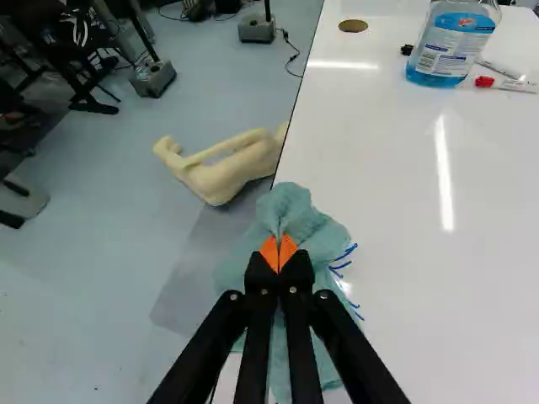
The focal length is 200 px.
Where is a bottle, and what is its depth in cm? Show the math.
Pixel: (453, 42)
Endpoints: (423, 29), (479, 53)
Size in the image = √((479 − 423)² + (53 − 29)²) = 61 px
Real size ≈ 10.2 cm
Distance = focal length × real size / size in the image = 200 × 10.2 / 61 = 33.4 cm
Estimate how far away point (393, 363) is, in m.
0.196
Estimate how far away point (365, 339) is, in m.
0.097
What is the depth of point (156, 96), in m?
1.771
